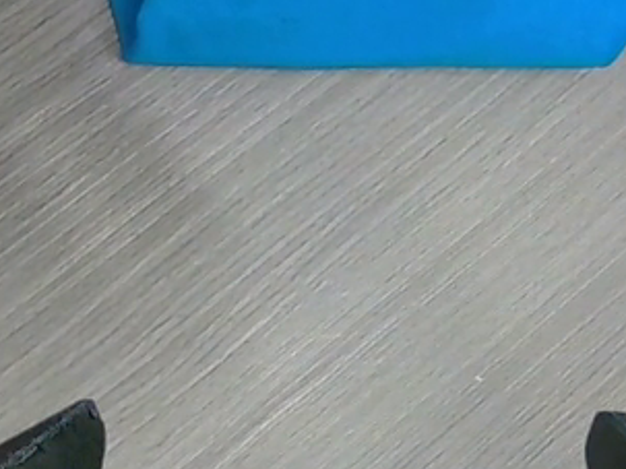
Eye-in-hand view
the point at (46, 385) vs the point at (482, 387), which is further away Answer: the point at (482, 387)
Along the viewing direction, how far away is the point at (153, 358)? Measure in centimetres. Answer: roughly 33.3 centimetres
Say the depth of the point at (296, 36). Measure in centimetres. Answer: roughly 31.8 centimetres
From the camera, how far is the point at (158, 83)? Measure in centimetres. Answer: roughly 32.3 centimetres
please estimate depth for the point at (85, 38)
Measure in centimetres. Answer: roughly 31.5 centimetres
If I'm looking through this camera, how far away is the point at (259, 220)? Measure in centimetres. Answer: roughly 33.8 centimetres
